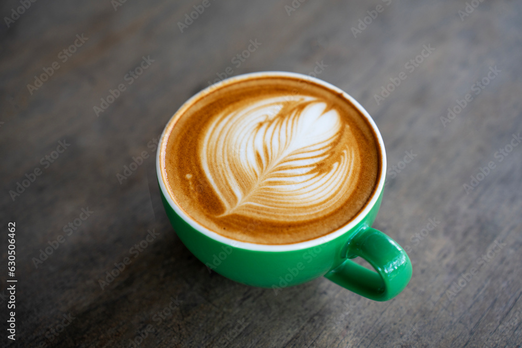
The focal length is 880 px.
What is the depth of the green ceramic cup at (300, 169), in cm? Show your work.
Edge pixels: (157, 182), (384, 182)
Physical size ≈ 9.7 cm
Size in pixels = 384 − 157 = 227 px
Distance = focal length × physical size ÷ size in pixels = 880 × 9.7 ÷ 227 = 37.6 cm
